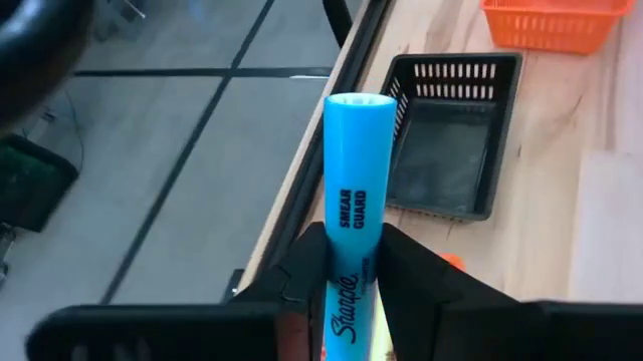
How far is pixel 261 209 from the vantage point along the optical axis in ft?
4.792

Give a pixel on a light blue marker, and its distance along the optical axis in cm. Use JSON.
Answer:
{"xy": [354, 181], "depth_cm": 8.2}

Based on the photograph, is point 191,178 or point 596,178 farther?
point 191,178

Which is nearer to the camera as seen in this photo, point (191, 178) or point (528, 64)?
point (528, 64)

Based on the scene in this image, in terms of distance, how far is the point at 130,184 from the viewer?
1927 mm

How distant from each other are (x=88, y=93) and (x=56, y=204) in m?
1.091

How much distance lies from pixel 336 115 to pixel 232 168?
5.367 ft

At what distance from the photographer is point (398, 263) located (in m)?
0.079

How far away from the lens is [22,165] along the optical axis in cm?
196.6

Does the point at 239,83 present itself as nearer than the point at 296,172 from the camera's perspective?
No

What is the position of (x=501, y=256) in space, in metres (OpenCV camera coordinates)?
(0.141, 0.057, 0.256)

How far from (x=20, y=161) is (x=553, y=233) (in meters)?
2.649

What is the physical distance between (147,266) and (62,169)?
116.6 cm

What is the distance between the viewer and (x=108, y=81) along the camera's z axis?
105.91 inches

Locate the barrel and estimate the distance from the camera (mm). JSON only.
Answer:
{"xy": [346, 286], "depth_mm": 94}

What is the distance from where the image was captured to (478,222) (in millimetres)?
273

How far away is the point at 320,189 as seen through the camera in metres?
0.350

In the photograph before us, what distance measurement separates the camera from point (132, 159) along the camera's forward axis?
203.3 centimetres

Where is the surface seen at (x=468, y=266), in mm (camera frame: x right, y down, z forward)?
(117, 67, 262)
